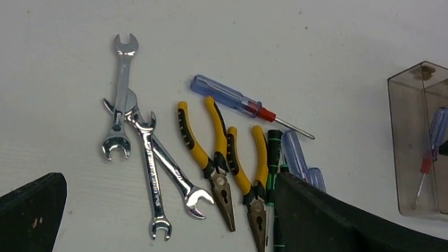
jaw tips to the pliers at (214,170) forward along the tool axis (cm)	15.2
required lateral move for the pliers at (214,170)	right
